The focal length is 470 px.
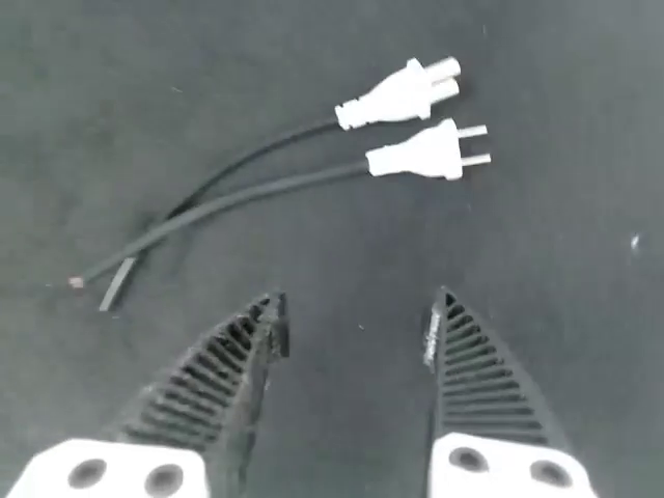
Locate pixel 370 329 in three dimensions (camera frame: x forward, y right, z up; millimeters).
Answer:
(206, 20, -38)

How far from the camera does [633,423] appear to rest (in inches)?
8.89

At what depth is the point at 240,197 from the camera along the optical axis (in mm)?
195

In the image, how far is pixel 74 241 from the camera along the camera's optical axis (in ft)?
0.623

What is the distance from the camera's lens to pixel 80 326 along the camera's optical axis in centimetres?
19.1

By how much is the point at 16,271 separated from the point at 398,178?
0.527ft

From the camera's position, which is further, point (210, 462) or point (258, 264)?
point (258, 264)

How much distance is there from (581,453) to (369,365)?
4.41 inches

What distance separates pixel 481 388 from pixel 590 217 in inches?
6.25

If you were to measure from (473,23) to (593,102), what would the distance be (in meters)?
0.067

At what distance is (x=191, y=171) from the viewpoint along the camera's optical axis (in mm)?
195

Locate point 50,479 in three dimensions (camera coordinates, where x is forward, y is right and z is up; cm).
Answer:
(7.1, -4.2, -3.6)

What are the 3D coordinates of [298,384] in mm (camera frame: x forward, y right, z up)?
(203, -12, -61)

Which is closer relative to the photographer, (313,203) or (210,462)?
(210,462)

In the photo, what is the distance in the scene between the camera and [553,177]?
21.7cm

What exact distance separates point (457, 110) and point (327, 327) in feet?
0.365

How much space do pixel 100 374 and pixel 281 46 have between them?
15.4cm

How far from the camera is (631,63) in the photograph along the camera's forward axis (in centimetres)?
21.6

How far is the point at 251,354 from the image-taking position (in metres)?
0.107

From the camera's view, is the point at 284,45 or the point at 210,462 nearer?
the point at 210,462

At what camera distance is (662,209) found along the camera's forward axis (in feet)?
0.731
